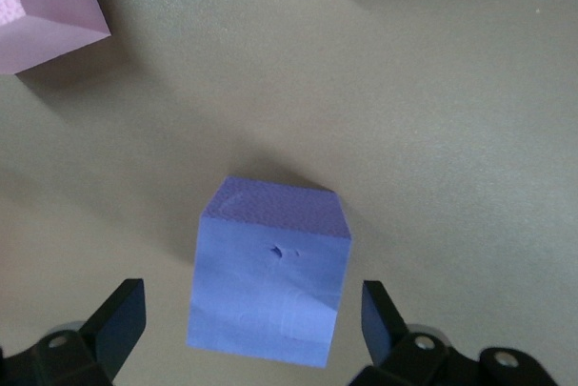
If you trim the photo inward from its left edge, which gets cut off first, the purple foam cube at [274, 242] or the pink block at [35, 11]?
the pink block
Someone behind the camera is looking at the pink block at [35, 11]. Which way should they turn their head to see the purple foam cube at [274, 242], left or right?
right
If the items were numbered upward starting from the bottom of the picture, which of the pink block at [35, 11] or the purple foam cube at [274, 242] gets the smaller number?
the purple foam cube
